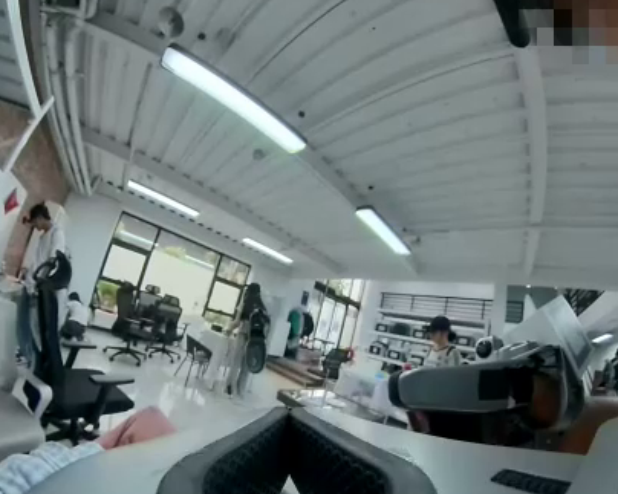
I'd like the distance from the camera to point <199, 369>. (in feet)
10
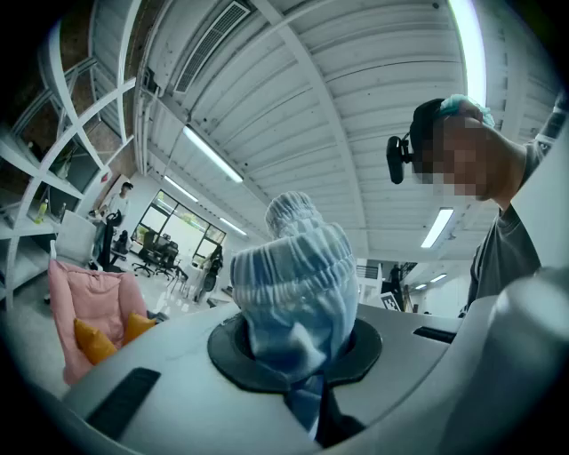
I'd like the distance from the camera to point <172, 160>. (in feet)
9
